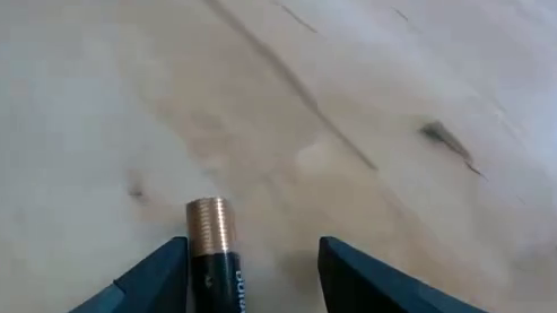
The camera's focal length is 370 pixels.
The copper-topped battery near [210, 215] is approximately 0.5 inches in width.
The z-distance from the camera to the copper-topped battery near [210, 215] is 4.4 inches.
